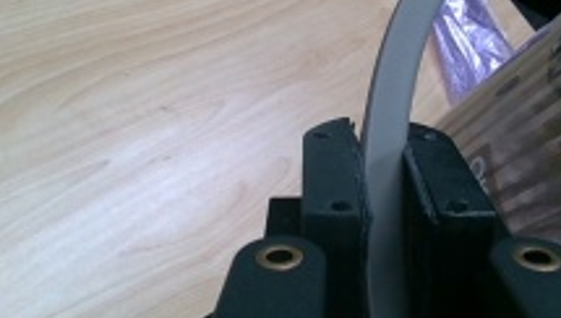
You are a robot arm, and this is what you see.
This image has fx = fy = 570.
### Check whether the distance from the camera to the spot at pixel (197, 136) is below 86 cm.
yep

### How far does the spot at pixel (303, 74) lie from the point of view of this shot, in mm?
I'd estimate 473 mm.

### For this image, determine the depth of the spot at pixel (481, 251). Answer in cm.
Estimated at 7.5 cm.

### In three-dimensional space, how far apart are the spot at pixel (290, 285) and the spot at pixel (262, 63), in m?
Around 0.404 m, point to point.

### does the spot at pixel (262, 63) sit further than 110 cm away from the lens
nope

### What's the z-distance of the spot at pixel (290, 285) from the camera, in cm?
Depth: 6.7 cm.

